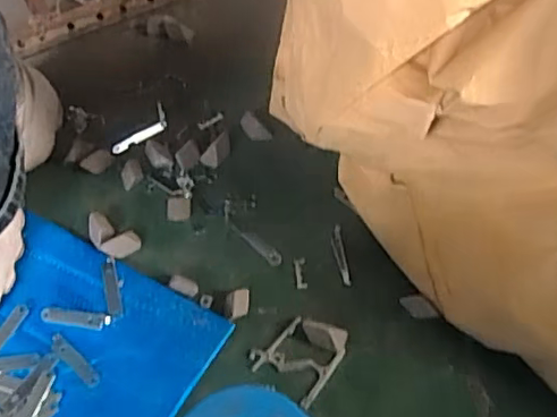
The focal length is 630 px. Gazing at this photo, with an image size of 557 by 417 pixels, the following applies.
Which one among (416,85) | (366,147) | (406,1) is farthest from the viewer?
(366,147)

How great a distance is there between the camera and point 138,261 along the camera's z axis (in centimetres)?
51.0

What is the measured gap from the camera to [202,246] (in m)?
0.522

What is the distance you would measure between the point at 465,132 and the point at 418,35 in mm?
94

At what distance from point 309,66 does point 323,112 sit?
0.107 feet

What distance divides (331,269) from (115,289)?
0.172m

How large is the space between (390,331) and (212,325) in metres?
0.136

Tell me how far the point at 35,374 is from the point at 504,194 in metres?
0.366

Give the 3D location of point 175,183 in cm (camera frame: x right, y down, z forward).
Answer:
(-9.0, -2.2, 55.3)

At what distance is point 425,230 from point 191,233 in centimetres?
19.1

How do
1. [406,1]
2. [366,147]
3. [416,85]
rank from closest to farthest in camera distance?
[406,1], [416,85], [366,147]

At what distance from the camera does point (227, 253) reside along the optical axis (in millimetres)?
516

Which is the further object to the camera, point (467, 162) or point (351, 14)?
point (467, 162)

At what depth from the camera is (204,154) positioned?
0.566 metres

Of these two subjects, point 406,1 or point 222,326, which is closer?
point 406,1

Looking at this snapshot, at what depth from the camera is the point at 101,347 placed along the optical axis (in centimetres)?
46.6

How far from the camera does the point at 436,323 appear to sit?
478mm

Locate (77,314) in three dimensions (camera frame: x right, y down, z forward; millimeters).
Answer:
(-154, 81, 484)

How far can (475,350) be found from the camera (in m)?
0.466

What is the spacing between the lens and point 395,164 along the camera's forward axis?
47.6 cm

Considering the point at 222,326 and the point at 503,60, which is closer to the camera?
the point at 503,60

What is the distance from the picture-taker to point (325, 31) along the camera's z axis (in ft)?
1.252

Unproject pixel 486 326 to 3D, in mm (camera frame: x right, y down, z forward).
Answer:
(148, 85, 451)
